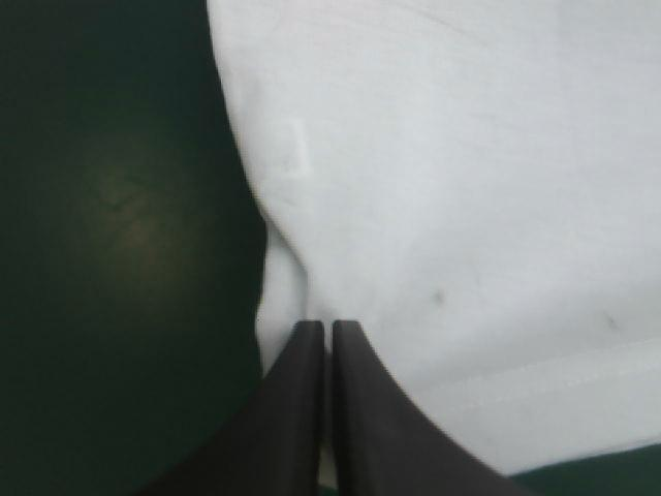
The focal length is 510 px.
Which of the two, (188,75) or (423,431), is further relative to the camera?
(188,75)

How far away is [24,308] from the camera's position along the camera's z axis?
0.685 feet

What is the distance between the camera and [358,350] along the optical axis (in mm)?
99

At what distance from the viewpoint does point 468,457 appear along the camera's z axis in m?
0.067

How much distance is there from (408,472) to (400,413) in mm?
16

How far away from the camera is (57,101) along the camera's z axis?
19.2 cm

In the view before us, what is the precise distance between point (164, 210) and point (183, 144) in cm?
2.7

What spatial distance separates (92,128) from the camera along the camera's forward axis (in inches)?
7.80

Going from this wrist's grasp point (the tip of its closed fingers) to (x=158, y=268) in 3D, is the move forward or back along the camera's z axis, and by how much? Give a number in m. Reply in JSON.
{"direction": "forward", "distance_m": 0.085}

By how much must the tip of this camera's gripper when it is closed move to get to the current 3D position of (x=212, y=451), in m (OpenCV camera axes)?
(-0.017, -0.001, -0.052)

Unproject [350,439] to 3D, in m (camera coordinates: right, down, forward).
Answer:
(0.003, 0.031, 0.074)

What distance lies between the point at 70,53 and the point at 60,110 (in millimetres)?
21

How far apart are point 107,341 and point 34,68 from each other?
10.9 centimetres

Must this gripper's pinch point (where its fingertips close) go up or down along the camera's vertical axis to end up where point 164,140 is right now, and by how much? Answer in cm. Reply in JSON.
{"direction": "up", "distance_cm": 6.4}

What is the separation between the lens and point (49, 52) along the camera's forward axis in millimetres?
188

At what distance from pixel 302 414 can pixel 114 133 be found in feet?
0.514

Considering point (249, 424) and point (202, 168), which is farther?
point (202, 168)

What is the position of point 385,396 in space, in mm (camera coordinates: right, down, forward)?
(10, 28, 84)

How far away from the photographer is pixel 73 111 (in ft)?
0.633

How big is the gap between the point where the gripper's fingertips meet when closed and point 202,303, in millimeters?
103

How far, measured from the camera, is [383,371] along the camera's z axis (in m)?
0.092

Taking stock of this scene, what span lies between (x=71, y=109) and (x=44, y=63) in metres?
0.018

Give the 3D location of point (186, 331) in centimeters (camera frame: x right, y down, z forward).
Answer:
(-5.8, 4.5, 21.1)

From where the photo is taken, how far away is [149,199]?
0.656ft

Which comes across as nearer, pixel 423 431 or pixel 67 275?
pixel 423 431
